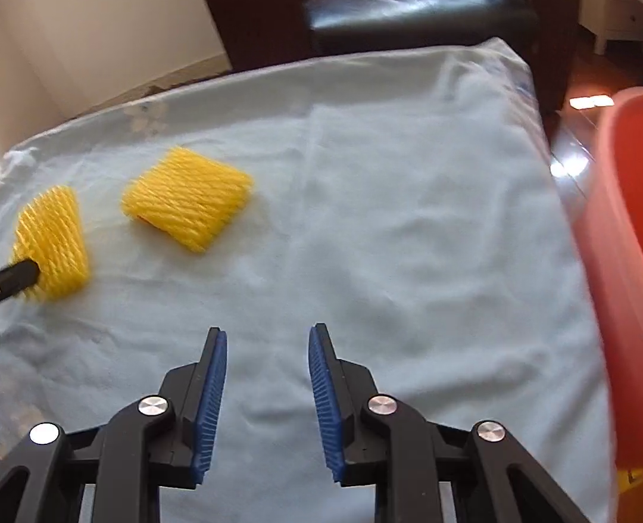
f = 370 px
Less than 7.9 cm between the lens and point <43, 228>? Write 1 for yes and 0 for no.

0

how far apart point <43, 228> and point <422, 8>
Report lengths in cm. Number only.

79.1

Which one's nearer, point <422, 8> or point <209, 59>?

point <422, 8>

